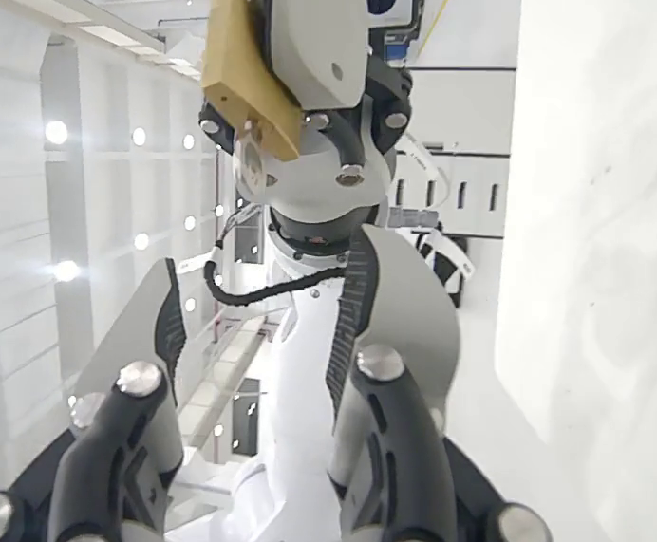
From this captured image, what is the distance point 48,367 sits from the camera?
13.929ft

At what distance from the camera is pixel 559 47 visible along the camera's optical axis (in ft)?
1.541

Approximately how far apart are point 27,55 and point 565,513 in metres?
4.755

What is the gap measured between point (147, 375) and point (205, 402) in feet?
22.727

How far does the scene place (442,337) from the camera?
0.110 meters

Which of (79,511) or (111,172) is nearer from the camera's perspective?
(79,511)

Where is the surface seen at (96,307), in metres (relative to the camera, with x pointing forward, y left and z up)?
(4.870, 2.619, -0.405)

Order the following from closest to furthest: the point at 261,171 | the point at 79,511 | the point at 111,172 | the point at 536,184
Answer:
the point at 79,511, the point at 261,171, the point at 536,184, the point at 111,172

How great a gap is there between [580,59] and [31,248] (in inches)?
176.81

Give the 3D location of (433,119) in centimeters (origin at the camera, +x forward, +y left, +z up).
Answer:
(209.0, -45.6, 66.7)

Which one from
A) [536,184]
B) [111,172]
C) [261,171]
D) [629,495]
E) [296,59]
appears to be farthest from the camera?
[111,172]

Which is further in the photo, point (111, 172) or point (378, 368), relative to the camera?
point (111, 172)

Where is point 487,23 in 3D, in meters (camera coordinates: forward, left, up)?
(3.444, -1.132, 1.773)

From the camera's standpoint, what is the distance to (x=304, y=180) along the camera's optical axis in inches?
9.30

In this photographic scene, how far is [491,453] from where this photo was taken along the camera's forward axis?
250.4cm

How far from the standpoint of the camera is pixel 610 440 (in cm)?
36.7

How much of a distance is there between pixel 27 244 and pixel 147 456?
179.43 inches

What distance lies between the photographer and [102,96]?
4.785 metres

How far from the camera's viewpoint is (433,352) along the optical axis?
10.8cm

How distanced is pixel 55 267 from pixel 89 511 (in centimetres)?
495.1

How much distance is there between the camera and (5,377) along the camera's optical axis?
3.593 meters

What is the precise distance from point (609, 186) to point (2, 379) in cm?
453.8

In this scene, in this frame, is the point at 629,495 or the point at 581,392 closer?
the point at 629,495
